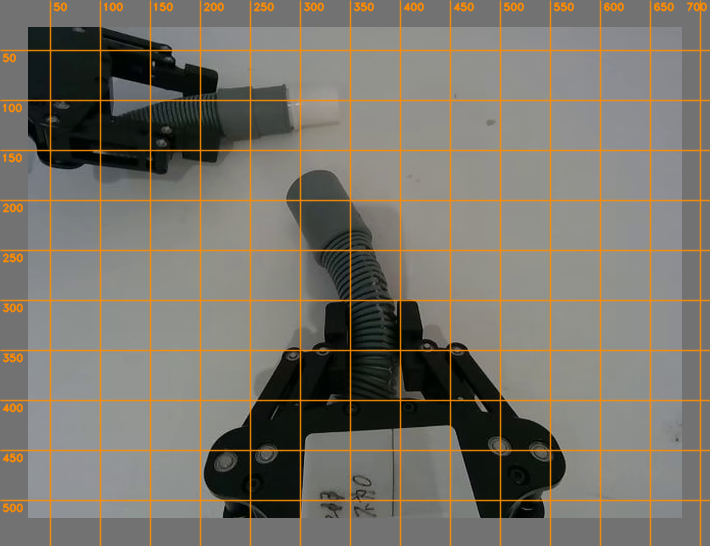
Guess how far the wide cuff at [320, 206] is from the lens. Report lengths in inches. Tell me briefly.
Roughly 7.0in from the viewpoint.
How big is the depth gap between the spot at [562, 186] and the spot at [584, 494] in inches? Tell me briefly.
by 2.1in
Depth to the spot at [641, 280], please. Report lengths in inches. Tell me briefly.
6.6in from the camera.
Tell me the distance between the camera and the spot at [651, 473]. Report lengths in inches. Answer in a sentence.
The camera is 5.5in from the spot at [651, 473].
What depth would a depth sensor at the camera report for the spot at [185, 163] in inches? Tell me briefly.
8.2in.
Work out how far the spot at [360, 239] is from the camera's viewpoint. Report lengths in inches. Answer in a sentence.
It's 6.8in away.
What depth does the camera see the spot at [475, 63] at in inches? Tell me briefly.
8.9in from the camera.
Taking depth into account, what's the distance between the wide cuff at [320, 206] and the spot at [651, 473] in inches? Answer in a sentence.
I'd say 6.3in.
